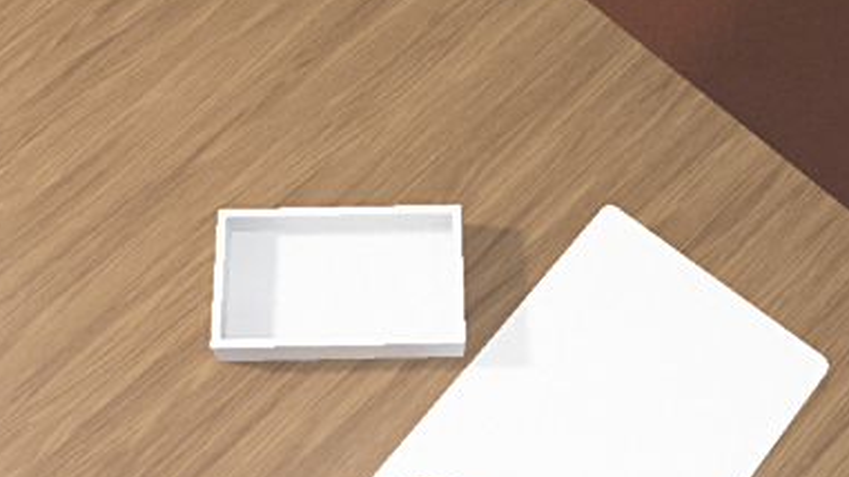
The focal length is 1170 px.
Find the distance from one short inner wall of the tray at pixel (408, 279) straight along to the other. 18.6 cm
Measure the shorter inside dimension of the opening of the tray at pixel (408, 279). 10.5 cm
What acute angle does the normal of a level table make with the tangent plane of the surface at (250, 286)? 90 degrees
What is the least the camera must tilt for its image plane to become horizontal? 23 degrees
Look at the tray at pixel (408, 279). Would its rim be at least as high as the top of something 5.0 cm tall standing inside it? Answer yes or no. no
